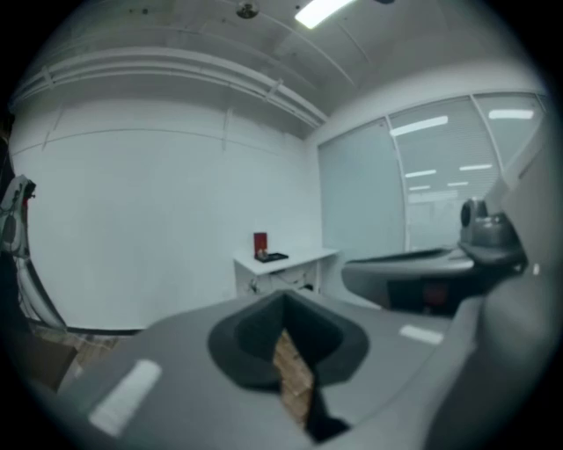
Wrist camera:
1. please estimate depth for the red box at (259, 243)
1.44 m
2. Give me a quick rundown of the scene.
It's a wide fisheye view of a plain indoor room with pale walls and exposed pipes or ducts near the ceiling. Grey machine parts fill the foreground, and a few small items sit on a surface by the far corner.
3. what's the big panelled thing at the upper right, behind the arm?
It's a glass partition wall with ceiling lights showing in it.
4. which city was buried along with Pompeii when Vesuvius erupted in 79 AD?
Herculaneum
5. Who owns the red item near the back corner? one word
Unknown
